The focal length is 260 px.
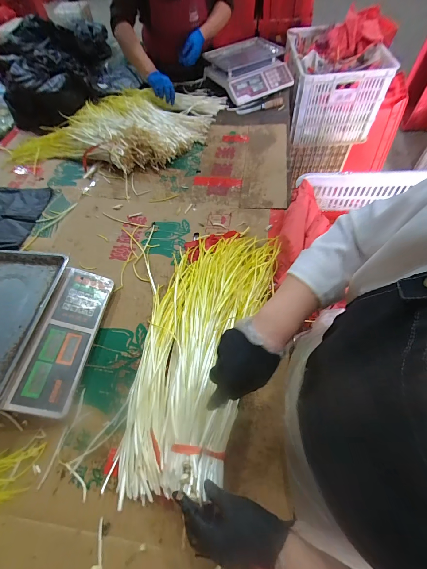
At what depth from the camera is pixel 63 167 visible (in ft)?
3.348

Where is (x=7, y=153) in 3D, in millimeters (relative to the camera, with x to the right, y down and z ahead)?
(-856, -545, 1067)

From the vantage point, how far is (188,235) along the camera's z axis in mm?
828

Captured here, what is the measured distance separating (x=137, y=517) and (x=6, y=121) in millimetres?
1703

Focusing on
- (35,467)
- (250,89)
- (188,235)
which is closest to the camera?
(35,467)

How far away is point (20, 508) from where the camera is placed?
45.5 centimetres

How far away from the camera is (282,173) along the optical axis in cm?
93.0

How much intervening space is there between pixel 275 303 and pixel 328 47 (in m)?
1.737

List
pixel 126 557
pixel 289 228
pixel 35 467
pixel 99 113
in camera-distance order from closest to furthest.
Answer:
pixel 126 557 < pixel 35 467 < pixel 289 228 < pixel 99 113

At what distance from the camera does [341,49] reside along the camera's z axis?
135.0 cm

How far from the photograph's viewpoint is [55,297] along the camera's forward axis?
0.602 meters

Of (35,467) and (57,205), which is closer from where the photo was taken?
(35,467)

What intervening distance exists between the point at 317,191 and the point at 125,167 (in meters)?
0.686

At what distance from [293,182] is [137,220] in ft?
5.425

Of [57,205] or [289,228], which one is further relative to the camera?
[57,205]

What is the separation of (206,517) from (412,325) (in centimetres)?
36.3

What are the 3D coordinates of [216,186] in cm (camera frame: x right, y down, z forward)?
(1.1, -36.2, 94.1)

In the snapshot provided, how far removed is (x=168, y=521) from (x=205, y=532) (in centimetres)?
14.7

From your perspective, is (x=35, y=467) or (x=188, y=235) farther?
(x=188, y=235)

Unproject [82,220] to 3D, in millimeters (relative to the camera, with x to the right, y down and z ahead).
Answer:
(-435, -212, 850)

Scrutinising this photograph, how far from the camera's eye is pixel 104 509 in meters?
0.450

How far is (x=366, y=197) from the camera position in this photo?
0.847m

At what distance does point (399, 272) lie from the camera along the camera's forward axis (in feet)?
0.917
